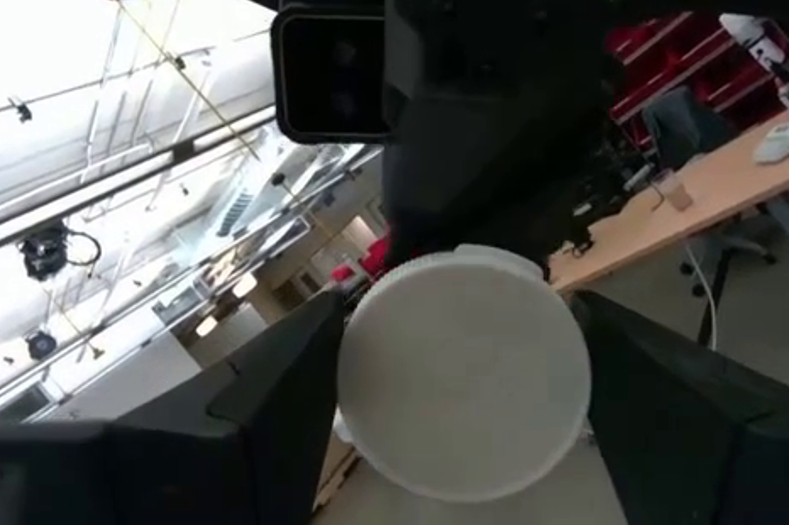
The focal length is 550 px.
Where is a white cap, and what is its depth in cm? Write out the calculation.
Pixel: (466, 370)
Opposite edges: (344, 416), (582, 337)
Span in the image = √((582 - 344)² + (416 - 337)²) = 251 px
Real span ≈ 4.0 cm
Distance from the camera = focal length · real span / span in the image = 550 · 4.0 / 251 = 8.8 cm
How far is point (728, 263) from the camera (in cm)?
306.1
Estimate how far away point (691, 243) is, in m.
3.47
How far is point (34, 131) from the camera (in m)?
3.48
